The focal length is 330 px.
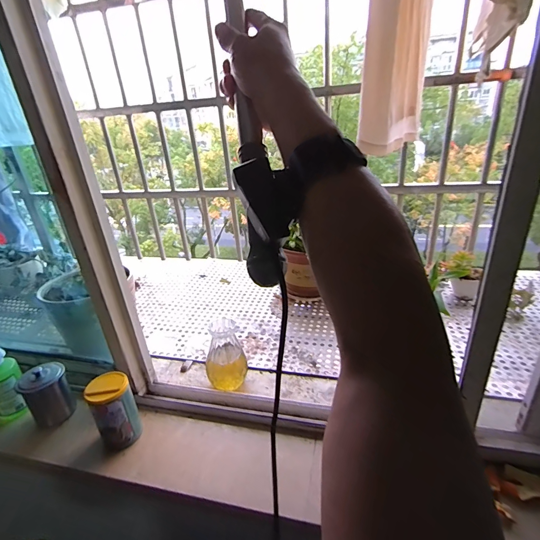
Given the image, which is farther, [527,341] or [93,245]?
[527,341]

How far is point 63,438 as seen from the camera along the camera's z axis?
59.6 cm

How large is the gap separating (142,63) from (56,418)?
1.14 m

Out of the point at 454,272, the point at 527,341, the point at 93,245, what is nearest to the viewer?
the point at 93,245

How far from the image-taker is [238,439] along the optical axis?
56.4 centimetres

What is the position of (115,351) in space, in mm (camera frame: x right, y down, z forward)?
(-287, 152, 618)

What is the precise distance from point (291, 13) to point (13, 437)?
126.1 cm

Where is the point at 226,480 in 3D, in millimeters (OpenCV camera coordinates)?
(-66, 318, 502)

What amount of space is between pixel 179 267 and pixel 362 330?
48.93 inches

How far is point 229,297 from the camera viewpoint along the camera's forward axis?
1.12 meters

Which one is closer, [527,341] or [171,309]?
[527,341]

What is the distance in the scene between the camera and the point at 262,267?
0.907 feet

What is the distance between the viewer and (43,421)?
624 millimetres

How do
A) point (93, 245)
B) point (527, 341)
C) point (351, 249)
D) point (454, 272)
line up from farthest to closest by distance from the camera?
point (527, 341)
point (454, 272)
point (93, 245)
point (351, 249)

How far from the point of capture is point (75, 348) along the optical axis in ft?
2.79

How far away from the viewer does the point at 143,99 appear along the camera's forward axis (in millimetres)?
1225

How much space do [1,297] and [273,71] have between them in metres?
1.38

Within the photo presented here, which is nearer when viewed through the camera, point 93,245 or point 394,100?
point 93,245

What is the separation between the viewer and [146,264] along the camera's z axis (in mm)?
1447

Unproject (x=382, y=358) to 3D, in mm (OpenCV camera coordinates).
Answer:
(67, 53, 199)

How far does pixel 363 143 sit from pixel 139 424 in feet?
2.14

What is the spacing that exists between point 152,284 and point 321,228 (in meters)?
1.13

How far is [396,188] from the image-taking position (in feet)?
3.65
